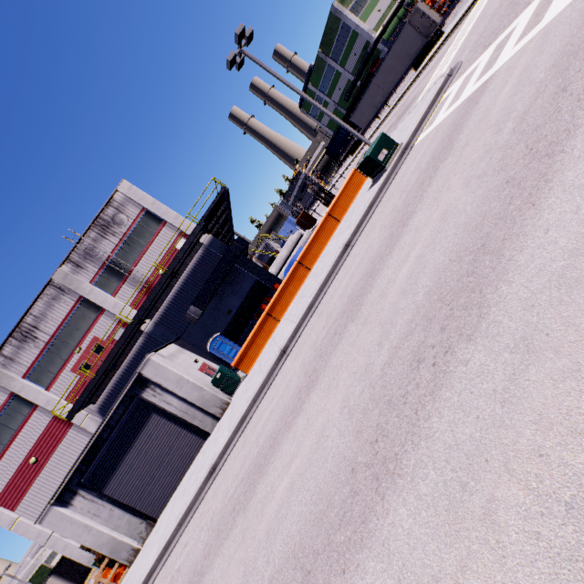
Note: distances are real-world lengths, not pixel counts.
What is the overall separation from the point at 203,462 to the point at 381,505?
11911mm

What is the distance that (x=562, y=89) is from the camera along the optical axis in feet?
15.5

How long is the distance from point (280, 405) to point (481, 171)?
24.6 ft

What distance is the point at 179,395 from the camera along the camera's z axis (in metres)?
14.9

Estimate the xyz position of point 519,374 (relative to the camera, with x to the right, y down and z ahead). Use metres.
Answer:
(2.11, 0.77, 2.71)

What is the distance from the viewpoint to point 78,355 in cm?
2152

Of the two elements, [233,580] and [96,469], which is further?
[96,469]

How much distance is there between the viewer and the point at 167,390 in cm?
1495

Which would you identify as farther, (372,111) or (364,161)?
(372,111)

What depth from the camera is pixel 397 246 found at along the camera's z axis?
735 centimetres

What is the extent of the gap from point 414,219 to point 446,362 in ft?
15.6

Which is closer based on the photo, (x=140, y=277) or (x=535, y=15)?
(x=535, y=15)

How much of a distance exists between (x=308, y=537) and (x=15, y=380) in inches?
1020

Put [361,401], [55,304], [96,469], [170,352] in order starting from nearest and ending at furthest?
1. [361,401]
2. [96,469]
3. [170,352]
4. [55,304]

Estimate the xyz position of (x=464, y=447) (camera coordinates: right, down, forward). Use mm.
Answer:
(1645, 1488, 2793)

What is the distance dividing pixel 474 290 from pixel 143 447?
1690 centimetres

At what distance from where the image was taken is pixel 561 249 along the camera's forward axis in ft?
10.1

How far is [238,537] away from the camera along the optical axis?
19.9ft

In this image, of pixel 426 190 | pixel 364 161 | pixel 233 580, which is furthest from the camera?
pixel 364 161

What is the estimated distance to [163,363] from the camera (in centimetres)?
1483

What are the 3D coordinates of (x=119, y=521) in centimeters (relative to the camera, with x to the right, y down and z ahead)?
(-845, 1128, 1435)

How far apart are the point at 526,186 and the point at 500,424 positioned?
3.44 meters

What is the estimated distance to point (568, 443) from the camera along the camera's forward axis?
211cm
